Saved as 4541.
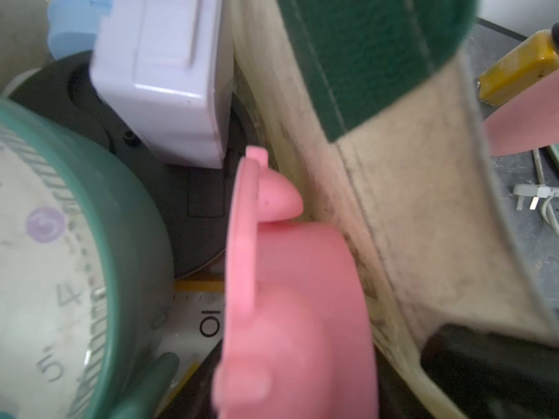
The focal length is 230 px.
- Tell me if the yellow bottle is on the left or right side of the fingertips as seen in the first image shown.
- right
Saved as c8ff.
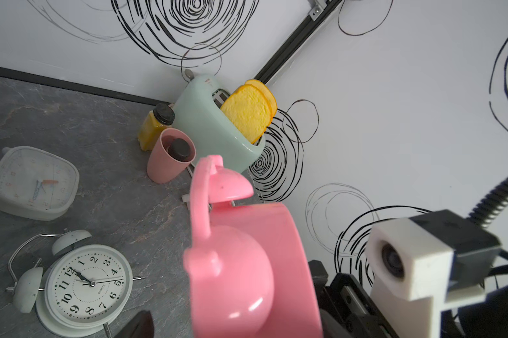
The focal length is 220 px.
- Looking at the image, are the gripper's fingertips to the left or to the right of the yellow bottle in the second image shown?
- right
